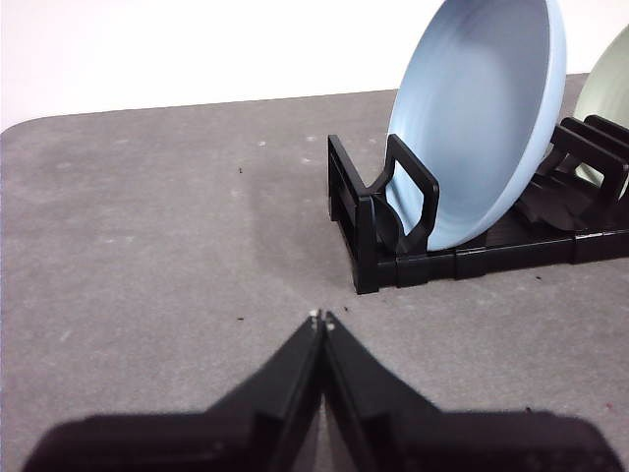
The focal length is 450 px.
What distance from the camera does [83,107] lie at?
2.296 ft

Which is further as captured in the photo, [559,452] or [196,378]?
[196,378]

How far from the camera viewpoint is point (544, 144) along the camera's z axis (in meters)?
0.247

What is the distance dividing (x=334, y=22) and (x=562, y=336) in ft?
1.934

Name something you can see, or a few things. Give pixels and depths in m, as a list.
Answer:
- blue plate (481,119): 0.325 m

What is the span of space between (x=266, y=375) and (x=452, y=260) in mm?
253

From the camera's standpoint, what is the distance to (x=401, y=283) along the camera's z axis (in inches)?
12.79

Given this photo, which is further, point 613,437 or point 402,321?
point 402,321

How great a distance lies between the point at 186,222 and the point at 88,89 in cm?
42.2

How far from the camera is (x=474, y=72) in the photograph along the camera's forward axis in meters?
0.342

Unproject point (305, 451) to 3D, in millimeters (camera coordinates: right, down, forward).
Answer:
(-4, 46, 95)

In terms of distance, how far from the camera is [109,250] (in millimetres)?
375

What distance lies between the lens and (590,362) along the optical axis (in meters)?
0.262

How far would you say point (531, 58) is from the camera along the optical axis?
27.6 cm

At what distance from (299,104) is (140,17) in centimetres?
25.9

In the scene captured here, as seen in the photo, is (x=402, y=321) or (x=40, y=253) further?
(x=40, y=253)

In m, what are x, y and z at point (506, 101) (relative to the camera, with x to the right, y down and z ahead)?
(0.123, -0.090, 0.300)

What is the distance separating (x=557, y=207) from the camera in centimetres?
37.0
